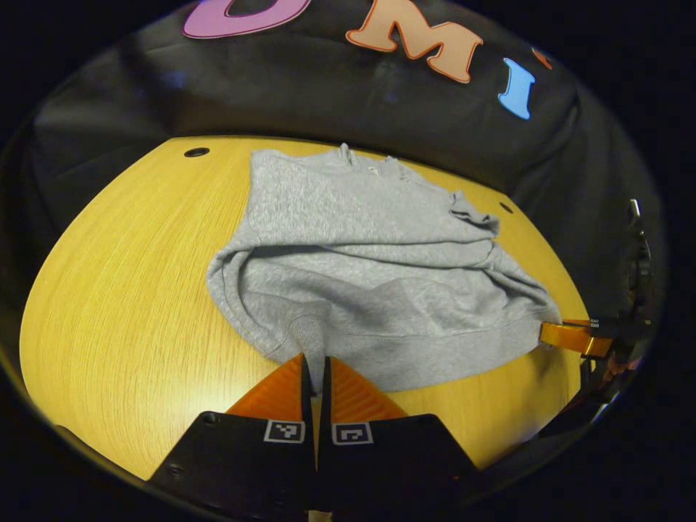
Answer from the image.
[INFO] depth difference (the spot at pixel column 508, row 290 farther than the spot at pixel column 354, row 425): 15.2cm
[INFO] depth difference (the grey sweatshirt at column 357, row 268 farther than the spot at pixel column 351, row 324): 3.0cm
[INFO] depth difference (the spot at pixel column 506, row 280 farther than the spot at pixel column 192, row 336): 9.5cm
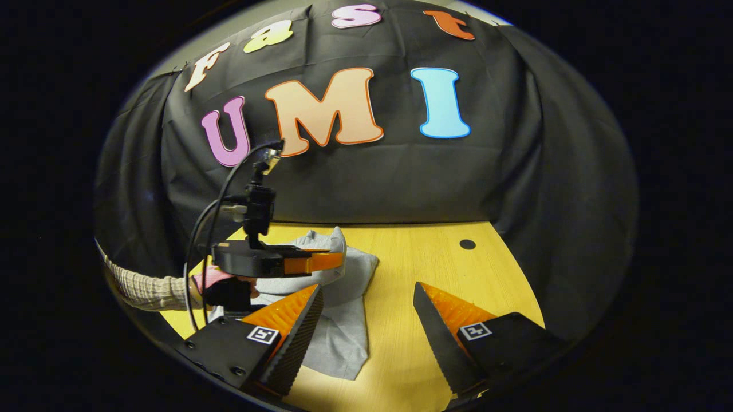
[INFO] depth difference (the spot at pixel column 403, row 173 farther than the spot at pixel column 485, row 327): 52.1cm
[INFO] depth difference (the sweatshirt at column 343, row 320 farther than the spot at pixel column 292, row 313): 21.0cm
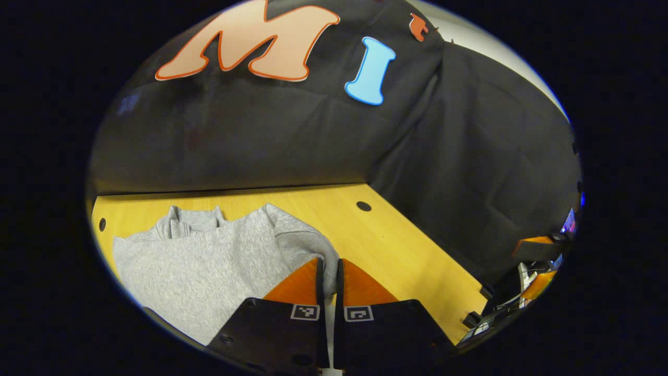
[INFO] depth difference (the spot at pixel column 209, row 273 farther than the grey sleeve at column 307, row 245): 2.7cm
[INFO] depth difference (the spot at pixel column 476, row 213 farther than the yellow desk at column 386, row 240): 13.6cm
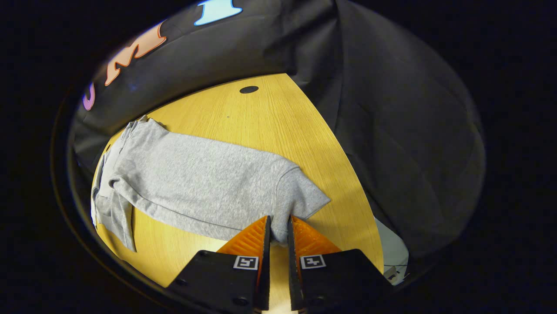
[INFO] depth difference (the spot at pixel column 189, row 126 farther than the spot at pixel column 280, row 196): 11.1cm
